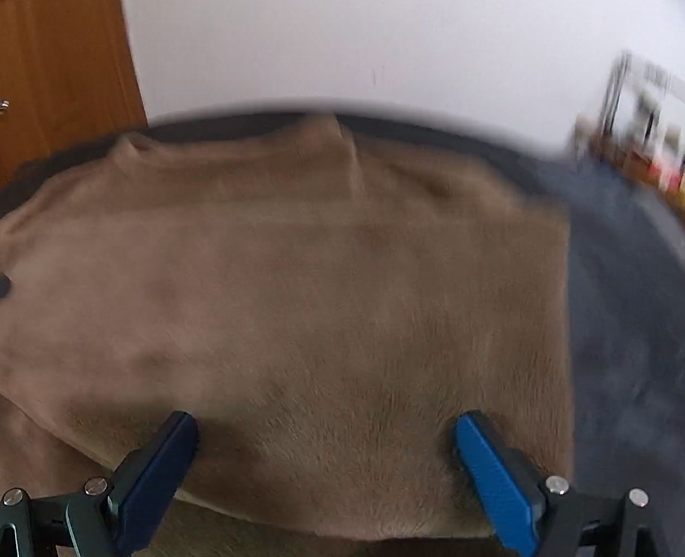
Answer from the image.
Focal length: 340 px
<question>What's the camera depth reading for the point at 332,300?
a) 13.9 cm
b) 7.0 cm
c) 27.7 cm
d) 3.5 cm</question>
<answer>a)</answer>
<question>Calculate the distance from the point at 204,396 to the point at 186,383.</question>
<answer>1.0 cm.</answer>
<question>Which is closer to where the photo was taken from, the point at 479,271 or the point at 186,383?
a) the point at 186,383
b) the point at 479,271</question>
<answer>a)</answer>
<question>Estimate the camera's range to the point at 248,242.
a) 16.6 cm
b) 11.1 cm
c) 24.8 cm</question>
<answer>a)</answer>
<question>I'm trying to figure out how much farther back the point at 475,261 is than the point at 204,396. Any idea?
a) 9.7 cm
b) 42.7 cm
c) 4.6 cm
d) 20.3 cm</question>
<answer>c)</answer>
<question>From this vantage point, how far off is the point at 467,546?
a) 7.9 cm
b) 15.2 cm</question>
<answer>a)</answer>
